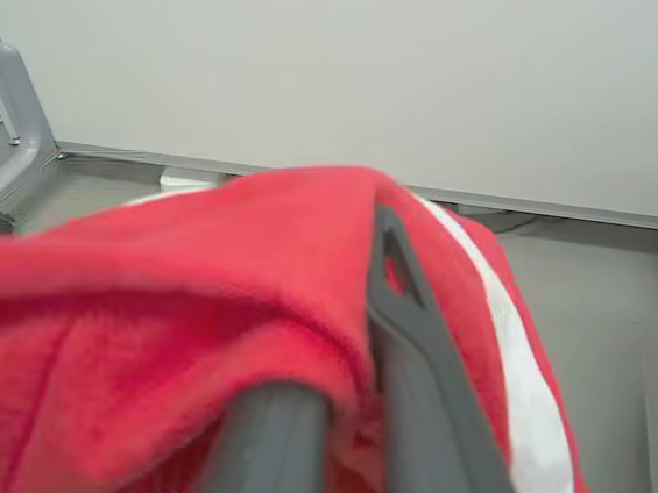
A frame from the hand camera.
Estimate depth: pixel (603, 11).
=> ~549 mm
Please compute the straight-line distance between pixel (587, 207) and pixel (177, 83).
=> ~573 mm
quick q: pixel (587, 207) farther from cam than pixel (23, 81)?
=> no
How far off is pixel (617, 373) from whoever took this picture?
=> ~627 mm
Does pixel (629, 426) appear closer to the camera than pixel (177, 83) in this picture?
=> yes
Tell me if pixel (146, 43) is beyond 1000 mm from the camera.
=> no
How far apart, point to point, are pixel (23, 81) and pixel (603, 11)?
=> ~794 mm
